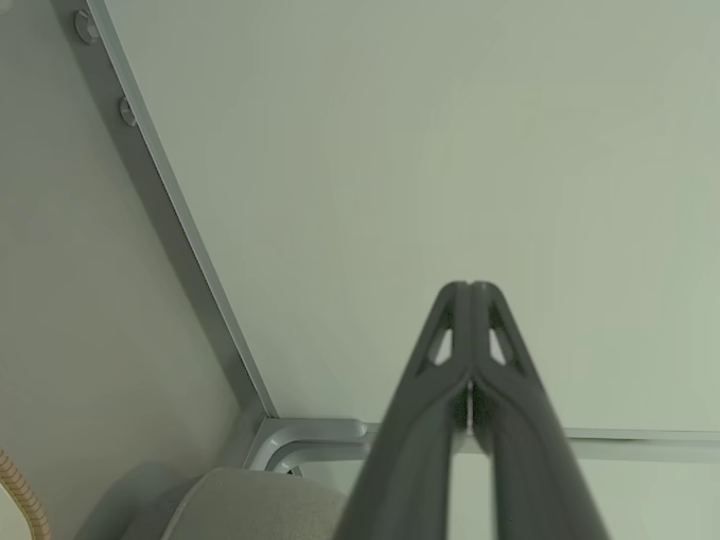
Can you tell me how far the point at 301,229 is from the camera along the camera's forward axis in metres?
0.689

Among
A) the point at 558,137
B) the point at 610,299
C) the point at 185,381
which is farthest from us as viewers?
the point at 185,381

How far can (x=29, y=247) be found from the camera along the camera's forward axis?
59.5 centimetres

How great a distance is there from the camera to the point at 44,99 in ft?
2.015

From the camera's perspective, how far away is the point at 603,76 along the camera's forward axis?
1.590ft

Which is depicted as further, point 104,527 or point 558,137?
point 104,527

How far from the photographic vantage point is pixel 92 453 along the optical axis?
0.665m

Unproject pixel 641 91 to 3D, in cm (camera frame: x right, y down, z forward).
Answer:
(28.2, -18.1, 48.1)

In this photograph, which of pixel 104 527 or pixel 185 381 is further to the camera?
pixel 185 381

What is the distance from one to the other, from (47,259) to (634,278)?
67.5cm

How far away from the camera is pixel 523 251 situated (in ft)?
2.054

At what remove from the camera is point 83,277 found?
661 millimetres

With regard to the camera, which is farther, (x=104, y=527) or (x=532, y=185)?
(x=104, y=527)

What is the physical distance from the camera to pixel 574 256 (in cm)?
61.0

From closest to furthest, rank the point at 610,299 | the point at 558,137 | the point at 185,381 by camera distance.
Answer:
the point at 558,137
the point at 610,299
the point at 185,381

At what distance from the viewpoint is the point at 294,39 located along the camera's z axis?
552 mm

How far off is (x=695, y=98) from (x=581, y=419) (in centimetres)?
51.3

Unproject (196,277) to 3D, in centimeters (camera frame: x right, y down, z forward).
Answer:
(-24.8, 1.1, 86.5)

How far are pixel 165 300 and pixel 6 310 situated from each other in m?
0.239

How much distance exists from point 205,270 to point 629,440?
0.699 m

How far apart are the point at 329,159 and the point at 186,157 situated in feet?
0.583

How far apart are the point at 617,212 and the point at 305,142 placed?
371mm

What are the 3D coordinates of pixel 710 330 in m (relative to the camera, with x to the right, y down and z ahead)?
(0.459, 0.080, 0.611)
